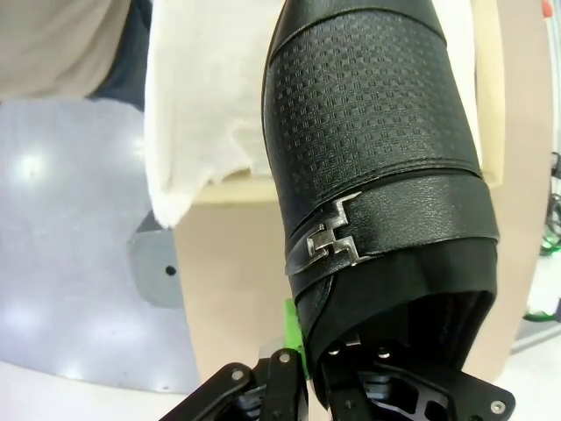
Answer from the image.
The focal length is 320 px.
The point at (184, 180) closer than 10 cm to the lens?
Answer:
Nope.
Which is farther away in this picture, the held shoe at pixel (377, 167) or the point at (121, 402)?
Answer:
The point at (121, 402).
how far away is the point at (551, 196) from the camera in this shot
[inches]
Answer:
Approximately 20.9 in.
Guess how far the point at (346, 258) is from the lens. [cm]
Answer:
Approximately 9.7 cm.
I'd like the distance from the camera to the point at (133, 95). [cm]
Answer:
Approximately 53.4 cm.
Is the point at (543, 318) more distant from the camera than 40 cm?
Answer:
Yep.
